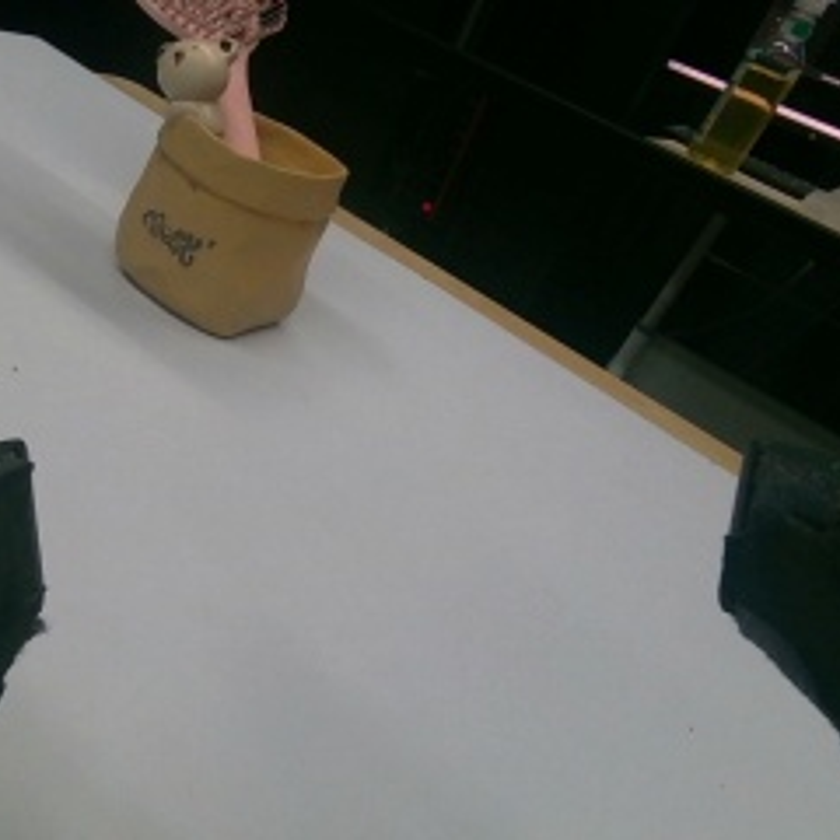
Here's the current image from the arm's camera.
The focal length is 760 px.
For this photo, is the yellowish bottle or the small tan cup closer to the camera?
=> The small tan cup.
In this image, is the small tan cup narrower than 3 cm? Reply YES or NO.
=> NO.
